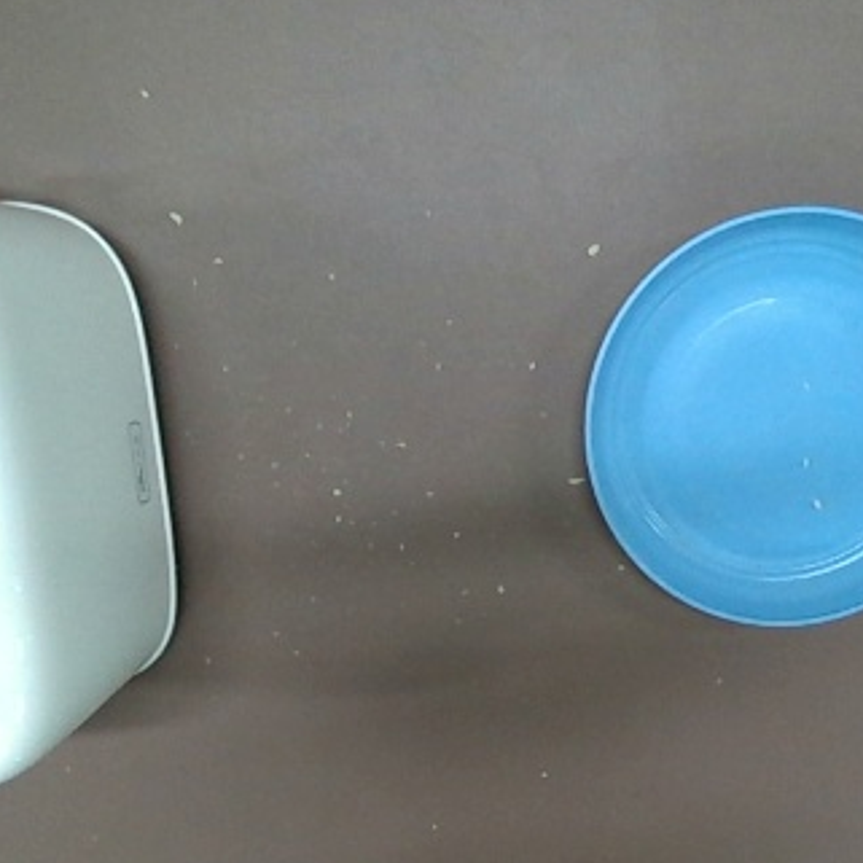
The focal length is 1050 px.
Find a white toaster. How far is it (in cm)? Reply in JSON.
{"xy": [47, 431], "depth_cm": 38.9}
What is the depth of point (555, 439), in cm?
51.7
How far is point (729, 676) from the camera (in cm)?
55.3
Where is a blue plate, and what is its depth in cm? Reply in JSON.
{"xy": [794, 418], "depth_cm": 51.1}
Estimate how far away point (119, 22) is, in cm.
46.3
